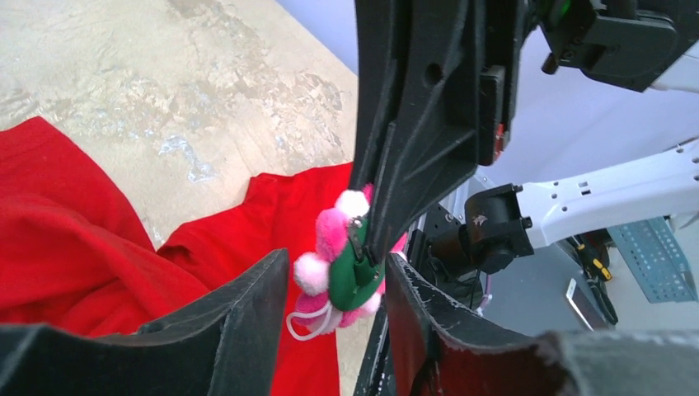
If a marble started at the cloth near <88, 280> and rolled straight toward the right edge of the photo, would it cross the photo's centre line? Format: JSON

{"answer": "yes"}

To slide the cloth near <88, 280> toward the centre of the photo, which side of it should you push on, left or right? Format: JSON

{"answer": "left"}

